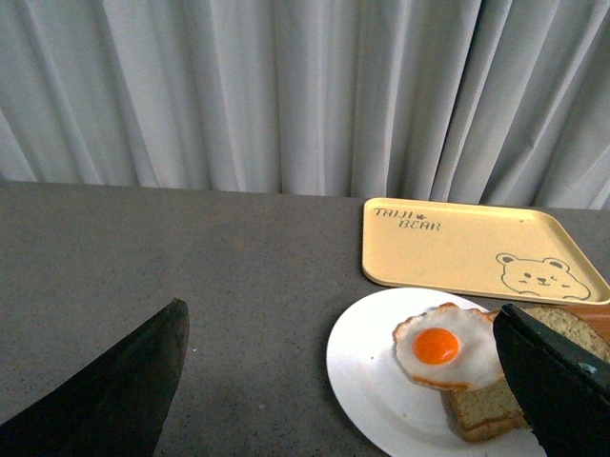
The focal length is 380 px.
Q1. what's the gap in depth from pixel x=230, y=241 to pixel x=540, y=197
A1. roughly 111 millimetres

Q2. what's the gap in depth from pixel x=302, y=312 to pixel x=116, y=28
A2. roughly 96 millimetres

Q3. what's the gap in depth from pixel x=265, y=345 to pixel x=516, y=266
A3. roughly 125 millimetres

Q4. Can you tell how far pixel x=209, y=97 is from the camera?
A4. roughly 601 millimetres

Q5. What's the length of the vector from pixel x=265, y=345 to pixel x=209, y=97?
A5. roughly 405 millimetres

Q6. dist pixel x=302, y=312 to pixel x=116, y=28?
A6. roughly 479 millimetres

